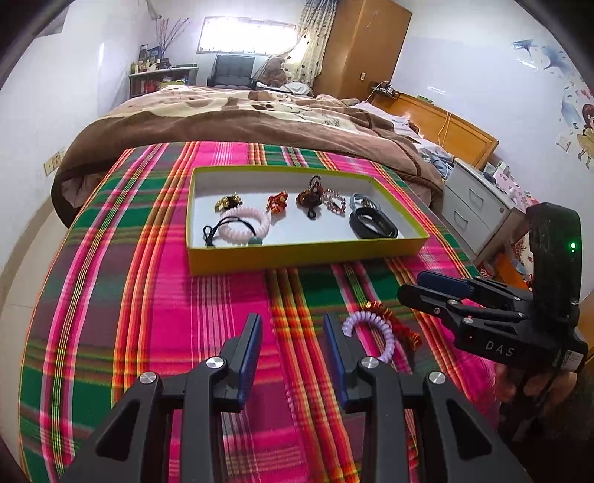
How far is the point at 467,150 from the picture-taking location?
106.3 cm

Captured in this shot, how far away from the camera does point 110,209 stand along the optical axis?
0.21 meters

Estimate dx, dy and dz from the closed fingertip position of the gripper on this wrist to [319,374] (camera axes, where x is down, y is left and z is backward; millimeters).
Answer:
(49, -19, -21)

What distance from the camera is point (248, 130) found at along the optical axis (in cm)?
67.7

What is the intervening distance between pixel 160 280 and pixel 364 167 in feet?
1.52

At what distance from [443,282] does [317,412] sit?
16.1cm

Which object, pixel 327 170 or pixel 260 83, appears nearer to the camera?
pixel 327 170

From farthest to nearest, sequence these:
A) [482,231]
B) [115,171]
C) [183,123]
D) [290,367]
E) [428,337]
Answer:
[482,231], [183,123], [115,171], [428,337], [290,367]

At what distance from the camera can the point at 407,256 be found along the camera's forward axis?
0.28 metres

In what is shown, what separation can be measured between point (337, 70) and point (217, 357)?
8.696ft

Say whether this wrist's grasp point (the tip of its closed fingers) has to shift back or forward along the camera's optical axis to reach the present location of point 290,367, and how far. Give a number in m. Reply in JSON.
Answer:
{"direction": "forward", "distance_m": 0.021}

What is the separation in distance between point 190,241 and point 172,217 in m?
0.08

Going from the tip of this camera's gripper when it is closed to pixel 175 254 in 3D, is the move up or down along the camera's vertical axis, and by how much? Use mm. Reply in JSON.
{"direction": "up", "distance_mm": 40}

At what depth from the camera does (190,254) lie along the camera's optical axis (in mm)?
164

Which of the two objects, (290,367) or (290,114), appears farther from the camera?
(290,114)

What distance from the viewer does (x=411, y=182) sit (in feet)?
2.92

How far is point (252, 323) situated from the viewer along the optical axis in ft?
0.35

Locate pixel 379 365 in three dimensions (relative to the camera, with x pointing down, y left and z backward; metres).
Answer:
(0.040, -0.032, -0.076)

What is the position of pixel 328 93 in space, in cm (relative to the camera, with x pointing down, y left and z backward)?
(-181.4, -37.2, -199.3)

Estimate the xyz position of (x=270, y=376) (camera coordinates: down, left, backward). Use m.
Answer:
(0.081, 0.016, -0.144)

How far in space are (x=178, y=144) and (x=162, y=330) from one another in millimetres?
383

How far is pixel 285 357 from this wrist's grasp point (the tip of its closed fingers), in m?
0.04

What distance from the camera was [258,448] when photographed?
106 mm

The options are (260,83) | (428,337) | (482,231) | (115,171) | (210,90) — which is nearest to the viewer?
(428,337)

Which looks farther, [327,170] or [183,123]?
[183,123]

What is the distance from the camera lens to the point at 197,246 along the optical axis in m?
0.21

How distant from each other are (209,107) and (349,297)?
3.258 feet
